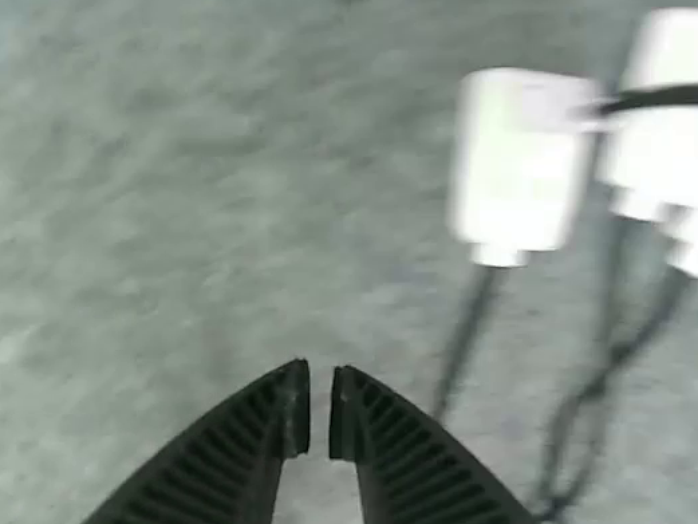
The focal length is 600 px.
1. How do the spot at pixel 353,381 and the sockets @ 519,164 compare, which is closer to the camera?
spot at pixel 353,381
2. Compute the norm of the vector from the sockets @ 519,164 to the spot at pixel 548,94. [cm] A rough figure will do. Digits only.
2
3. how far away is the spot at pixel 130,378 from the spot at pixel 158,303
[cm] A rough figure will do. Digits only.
3
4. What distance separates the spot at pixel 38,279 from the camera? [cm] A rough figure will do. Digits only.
20
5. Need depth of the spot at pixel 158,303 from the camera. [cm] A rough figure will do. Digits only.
20
